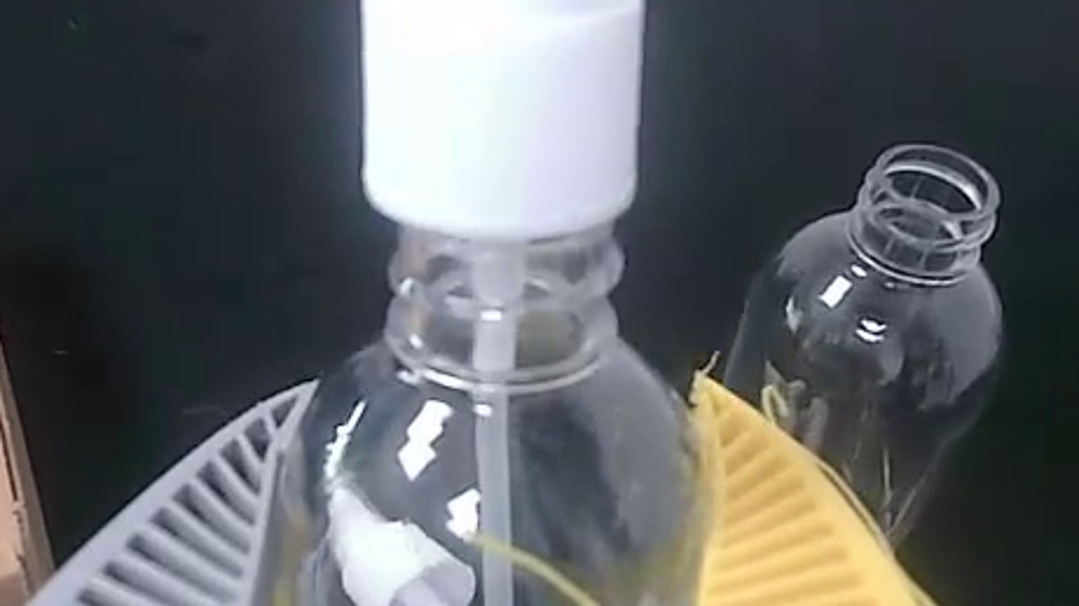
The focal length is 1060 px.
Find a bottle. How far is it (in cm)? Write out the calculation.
Position in the image: (871, 333)
Edges: (805, 230), (984, 398)
Size in pixels = sqrt((984 - 805)^2 + (398 - 230)^2) = 245 px
Real size: about 3.9 cm
Depth = focal length * real size / size in pixels = 1060 * 3.9 / 245 = 16.9 cm
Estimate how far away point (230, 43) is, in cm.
46.6
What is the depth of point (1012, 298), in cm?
34.1
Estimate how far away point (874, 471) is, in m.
0.184
